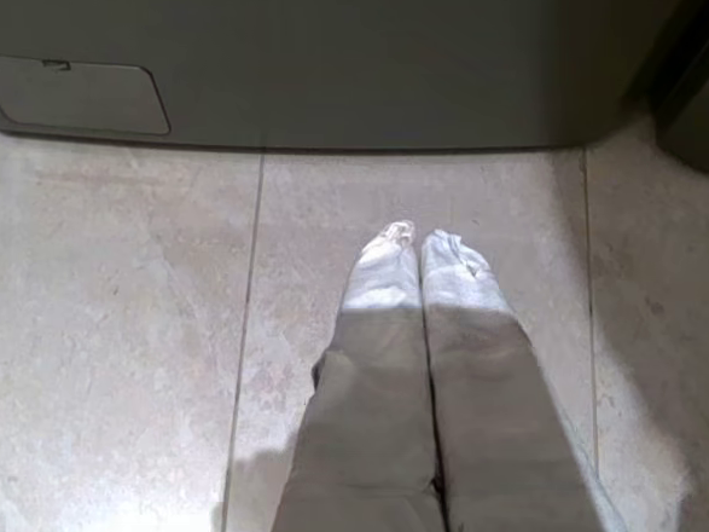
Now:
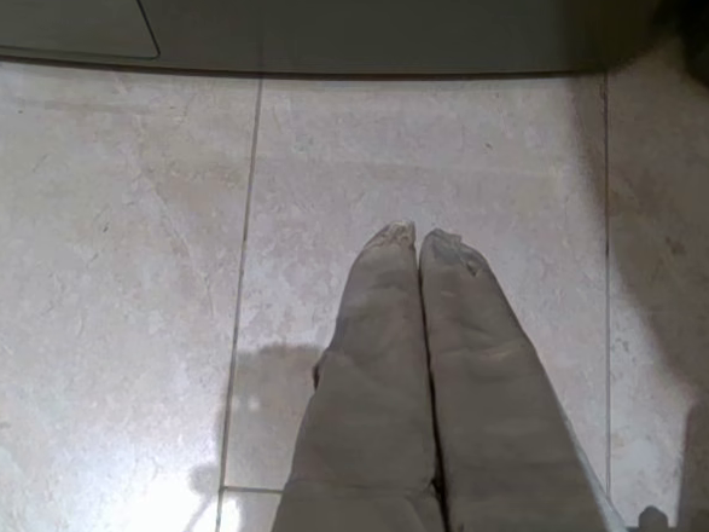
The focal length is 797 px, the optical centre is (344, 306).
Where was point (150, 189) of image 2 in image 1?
[158, 254]
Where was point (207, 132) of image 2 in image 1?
[213, 202]
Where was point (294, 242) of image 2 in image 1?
[294, 303]
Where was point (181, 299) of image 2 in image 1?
[186, 357]
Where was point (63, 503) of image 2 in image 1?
out of view
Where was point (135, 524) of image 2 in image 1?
out of view
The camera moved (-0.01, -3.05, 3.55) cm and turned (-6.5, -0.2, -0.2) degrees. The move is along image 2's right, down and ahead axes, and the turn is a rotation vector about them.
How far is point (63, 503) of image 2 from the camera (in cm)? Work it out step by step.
Same point in image 1: out of view, so can't triangulate
Estimated depth ≈ 67.3 cm
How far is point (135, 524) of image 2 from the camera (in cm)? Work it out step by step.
Same point in image 1: out of view, so can't triangulate
Estimated depth ≈ 67.1 cm
